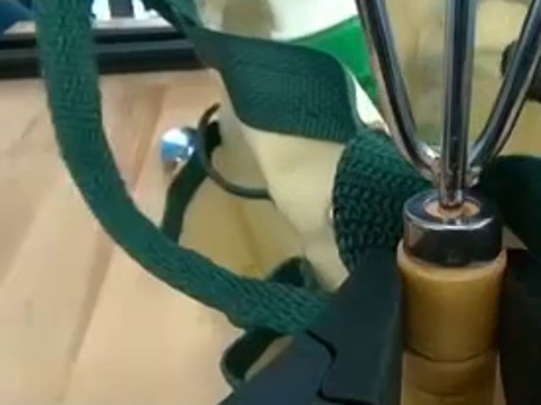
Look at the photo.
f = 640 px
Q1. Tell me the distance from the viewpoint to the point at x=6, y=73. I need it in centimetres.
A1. About 56.2 cm from the camera.

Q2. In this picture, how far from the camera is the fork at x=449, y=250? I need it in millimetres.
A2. It's 88 mm away.

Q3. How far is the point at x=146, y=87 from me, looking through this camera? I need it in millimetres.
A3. That's 533 mm.

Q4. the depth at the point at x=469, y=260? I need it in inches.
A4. It's roughly 3.5 in from the lens.

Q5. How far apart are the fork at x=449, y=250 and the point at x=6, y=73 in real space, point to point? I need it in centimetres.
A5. Around 54.0 cm.

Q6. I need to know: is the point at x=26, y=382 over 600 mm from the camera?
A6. No.

